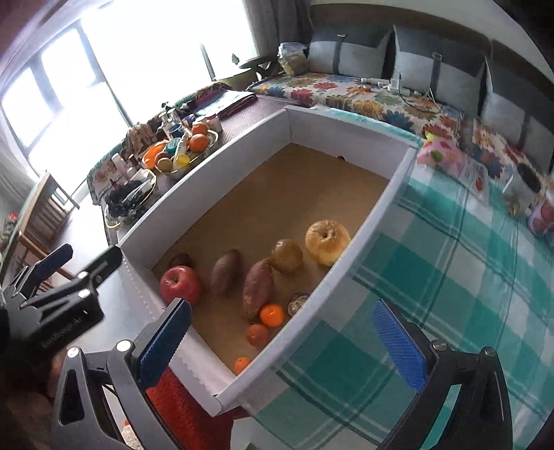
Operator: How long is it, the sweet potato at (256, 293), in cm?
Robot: 8.6
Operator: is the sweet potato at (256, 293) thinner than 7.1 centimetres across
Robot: Yes.
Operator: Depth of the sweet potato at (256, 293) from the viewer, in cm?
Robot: 27.6
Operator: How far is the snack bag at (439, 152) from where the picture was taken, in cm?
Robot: 35.5
